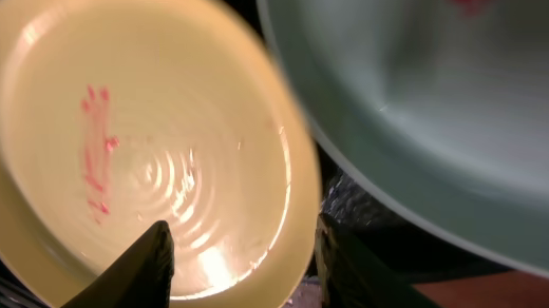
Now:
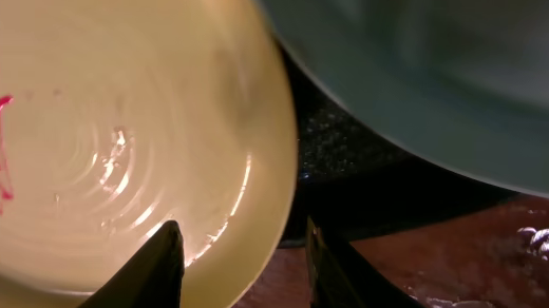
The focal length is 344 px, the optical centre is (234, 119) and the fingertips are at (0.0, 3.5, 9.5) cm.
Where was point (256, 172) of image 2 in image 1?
[290, 217]
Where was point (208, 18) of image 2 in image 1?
[259, 99]
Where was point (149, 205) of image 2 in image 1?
[206, 231]
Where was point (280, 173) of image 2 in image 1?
[310, 220]
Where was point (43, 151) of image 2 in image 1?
[132, 182]
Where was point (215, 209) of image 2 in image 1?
[258, 242]
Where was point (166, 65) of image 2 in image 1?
[227, 129]
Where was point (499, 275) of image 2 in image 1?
out of view
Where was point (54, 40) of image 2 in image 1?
[149, 106]
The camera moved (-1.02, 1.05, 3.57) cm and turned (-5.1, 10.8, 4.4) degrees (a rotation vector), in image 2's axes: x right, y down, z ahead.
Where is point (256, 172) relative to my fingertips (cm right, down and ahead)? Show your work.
Same point in image 1: (290, 217)
Lens distortion: small
Without the rotation = (290, 217) rotated by (5.1, -10.8, -4.4) degrees = (230, 181)
Disparity in x = 230 - 256 = -26 px
Pixels from centre = 230 - 234 = -4 px
Depth = (focal length × move right - pixels from centre × move ahead) / disparity = (344 × (-1.02) - (-4) × 3.57) / (-26) = (-350.88 - (-14.28)) / (-26) = -336.6 / (-26) = 12.9 cm
Right of the camera = (x - centre x) × depth / focal length = (256 - 234) × 12.9 / 344 = 0.8 cm
Down from the camera = (y - centre y) × depth / focal length = (172 - 119) × 12.9 / 344 = 2.0 cm
Offset = (right, down, depth) - fingertips = (0.8, 2.0, 12.9) - (0.0, 3.5, 9.5) = (0.8, -1.5, 3.4) cm
Between the fingers? no
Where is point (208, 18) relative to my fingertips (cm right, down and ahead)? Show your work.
Same point in image 1: (259, 99)
Lens distortion: small
Without the rotation = (259, 99) rotated by (5.1, -10.8, -4.4) degrees = (191, 68)
Disparity in y = 68 - 18 = 50 px
Pixels from centre = 68 - 119 = -51 px
Depth = (focal length × move down - pixels from centre × move ahead) / disparity = (344 × 1.05 - (-51) × 3.57) / 50 = (361.2 - (-182.07)) / 50 = 543.27 / 50 = 10.9 cm
Right of the camera = (x - centre x) × depth / focal length = (208 - 234) × 10.9 / 344 = -0.8 cm
Down from the camera = (y - centre y) × depth / focal length = (18 - 119) × 10.9 / 344 = -3.2 cm
Offset = (right, down, depth) - fingertips = (-0.8, -3.2, 10.9) - (0.0, 3.5, 9.5) = (-0.8, -6.7, 1.4) cm
Between the fingers? no
